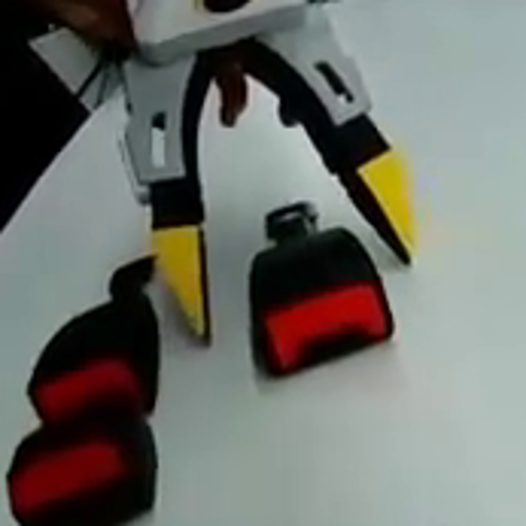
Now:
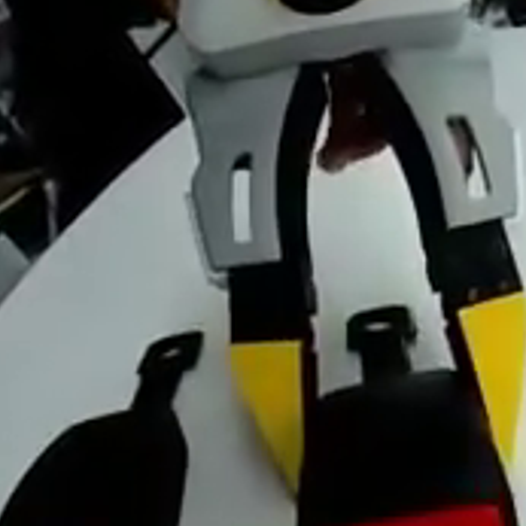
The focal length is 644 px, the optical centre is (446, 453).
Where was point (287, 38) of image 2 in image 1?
[206, 30]
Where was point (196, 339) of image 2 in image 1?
[147, 267]
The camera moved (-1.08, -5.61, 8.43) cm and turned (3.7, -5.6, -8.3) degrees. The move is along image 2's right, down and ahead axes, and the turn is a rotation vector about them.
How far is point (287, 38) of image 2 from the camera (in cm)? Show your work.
Match in image 1: (206, 30)
Lens distortion: too large to triangulate
Depth ≈ 12.7 cm
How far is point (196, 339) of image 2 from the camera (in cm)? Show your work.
Match in image 1: (147, 267)
Lens distortion: too large to triangulate
Depth ≈ 27.5 cm
